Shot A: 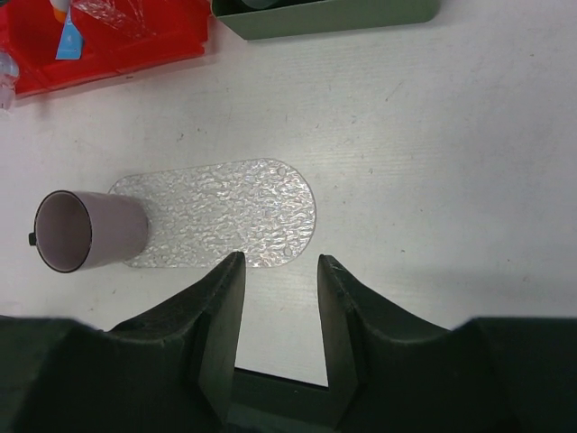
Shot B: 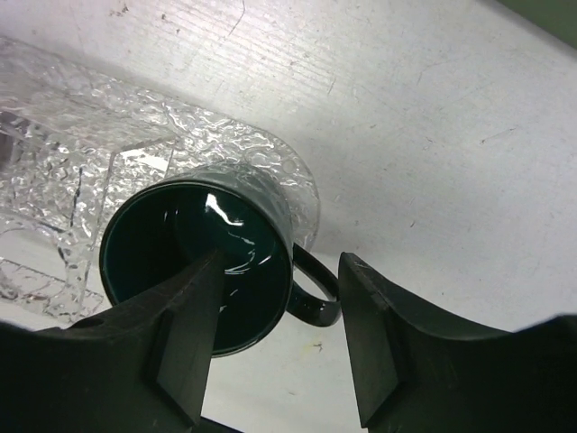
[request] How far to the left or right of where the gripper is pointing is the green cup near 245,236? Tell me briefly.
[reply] Close to 2.5 cm to the left.
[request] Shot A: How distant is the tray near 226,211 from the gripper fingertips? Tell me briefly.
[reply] Roughly 26.0 cm.
